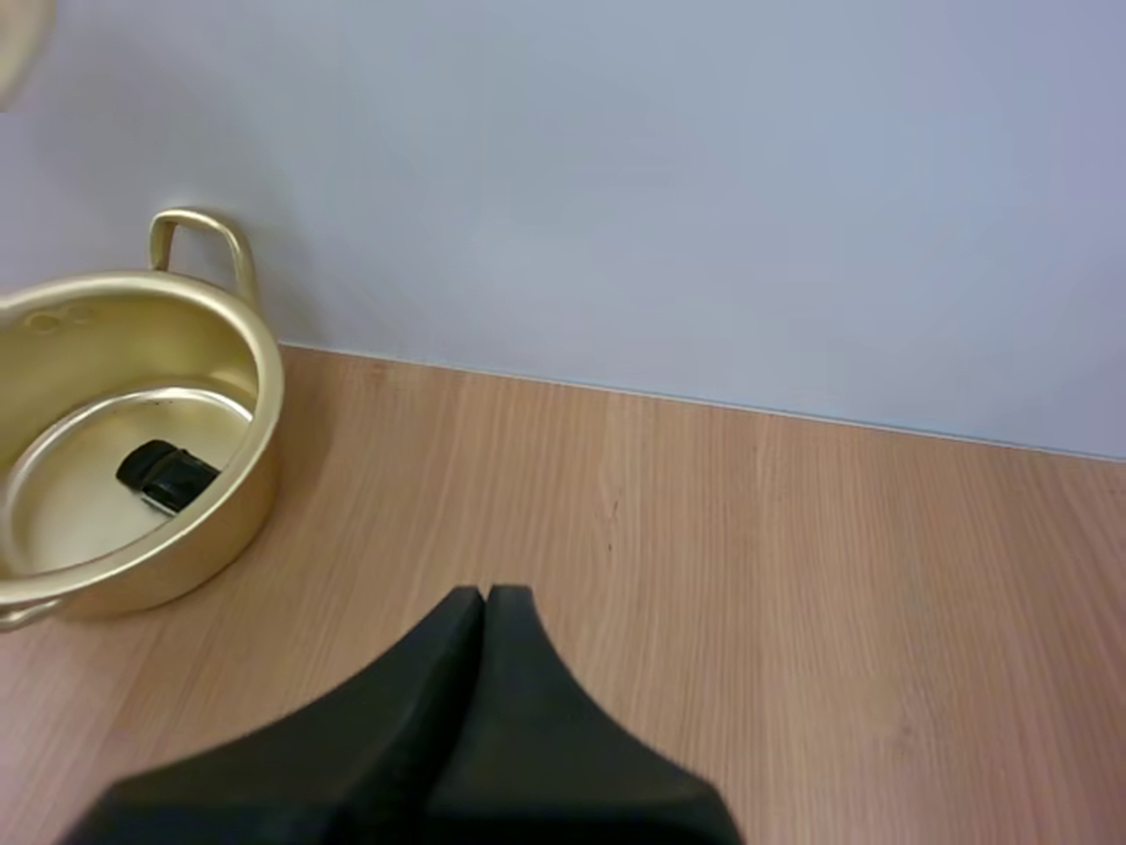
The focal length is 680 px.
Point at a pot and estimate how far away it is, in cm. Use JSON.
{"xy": [127, 360], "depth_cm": 34.1}
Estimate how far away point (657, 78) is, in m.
0.238
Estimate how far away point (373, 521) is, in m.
0.330
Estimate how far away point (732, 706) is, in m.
0.288
